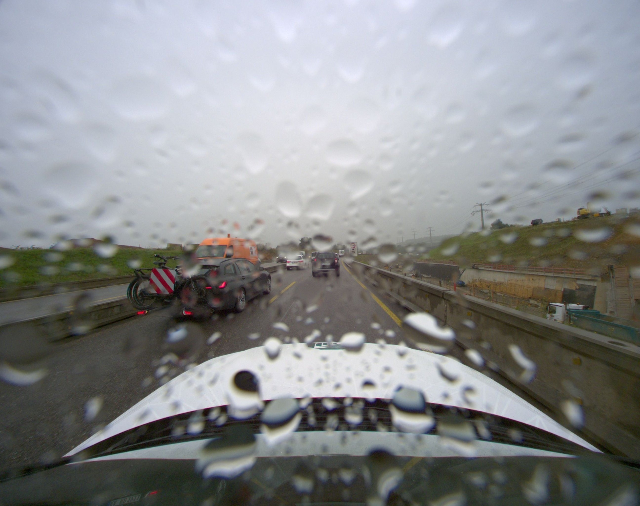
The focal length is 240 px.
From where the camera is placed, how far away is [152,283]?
456 centimetres

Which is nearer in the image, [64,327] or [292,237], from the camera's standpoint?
[64,327]

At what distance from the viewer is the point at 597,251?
3988 cm

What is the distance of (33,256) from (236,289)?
23010 mm

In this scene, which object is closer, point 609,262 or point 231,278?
point 231,278

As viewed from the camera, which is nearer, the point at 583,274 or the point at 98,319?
the point at 98,319

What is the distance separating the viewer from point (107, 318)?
4.20 m

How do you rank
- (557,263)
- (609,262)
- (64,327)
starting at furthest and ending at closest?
(557,263) → (609,262) → (64,327)

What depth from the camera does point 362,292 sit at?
33.8 meters

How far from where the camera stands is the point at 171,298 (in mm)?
4659

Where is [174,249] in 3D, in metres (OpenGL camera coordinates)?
(-2.96, 0.03, -4.72)

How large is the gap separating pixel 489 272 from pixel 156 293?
234ft

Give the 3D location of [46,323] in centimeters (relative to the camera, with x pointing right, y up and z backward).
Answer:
(-502, -128, -432)

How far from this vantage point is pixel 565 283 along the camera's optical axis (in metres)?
38.3

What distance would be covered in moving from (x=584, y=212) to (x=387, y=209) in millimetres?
59255

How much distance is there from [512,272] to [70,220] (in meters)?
65.0

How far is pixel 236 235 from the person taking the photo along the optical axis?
15514mm

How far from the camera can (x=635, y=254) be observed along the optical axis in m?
35.3

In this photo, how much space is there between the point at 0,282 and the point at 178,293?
18.2m

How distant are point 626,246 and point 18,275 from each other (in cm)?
6899

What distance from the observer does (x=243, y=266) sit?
7.14 m

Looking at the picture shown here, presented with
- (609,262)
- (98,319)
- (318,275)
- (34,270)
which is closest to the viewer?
(98,319)

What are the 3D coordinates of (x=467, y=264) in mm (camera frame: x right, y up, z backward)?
(42652, -3698, -71345)
